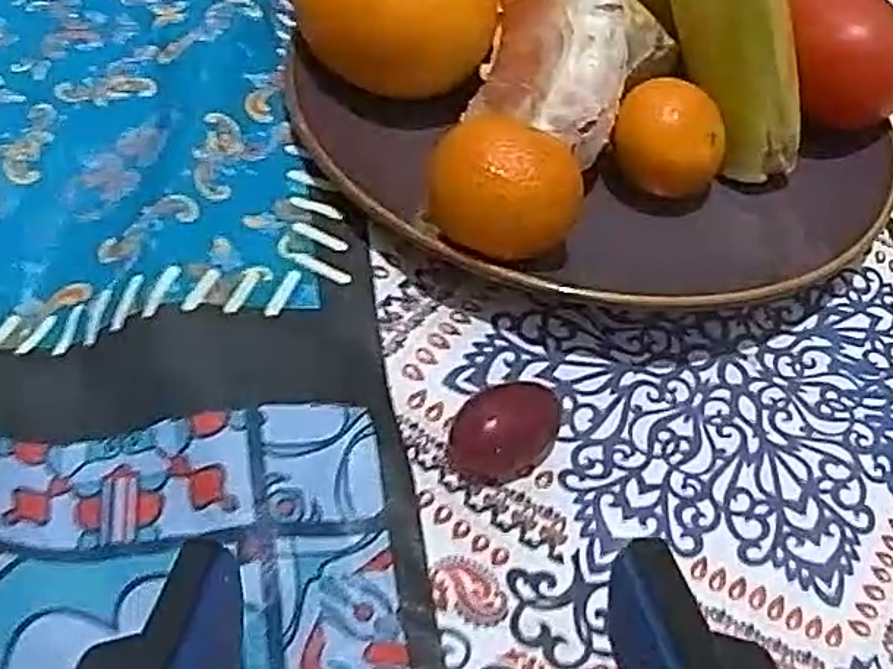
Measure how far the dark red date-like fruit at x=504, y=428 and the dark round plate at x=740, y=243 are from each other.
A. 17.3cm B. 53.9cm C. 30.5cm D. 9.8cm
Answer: D
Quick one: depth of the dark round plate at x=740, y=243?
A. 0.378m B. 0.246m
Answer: B
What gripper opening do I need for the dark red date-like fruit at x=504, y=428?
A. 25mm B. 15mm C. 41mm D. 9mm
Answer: A
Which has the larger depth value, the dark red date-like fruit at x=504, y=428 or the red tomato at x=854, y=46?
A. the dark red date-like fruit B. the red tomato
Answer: B
